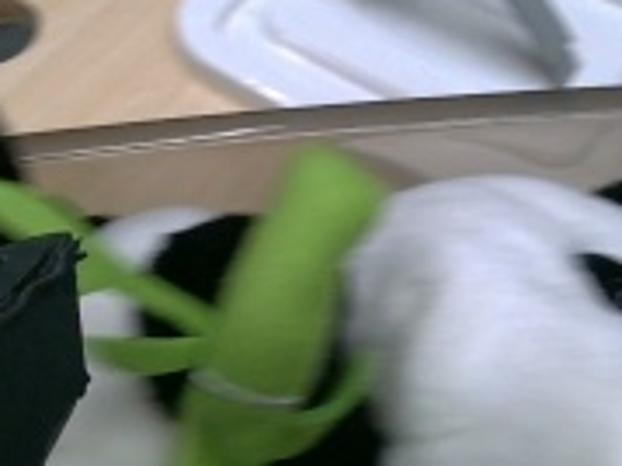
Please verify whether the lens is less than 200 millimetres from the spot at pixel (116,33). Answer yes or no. no
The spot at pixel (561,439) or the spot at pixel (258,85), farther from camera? the spot at pixel (258,85)
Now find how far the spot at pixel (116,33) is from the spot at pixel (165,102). 54 millimetres
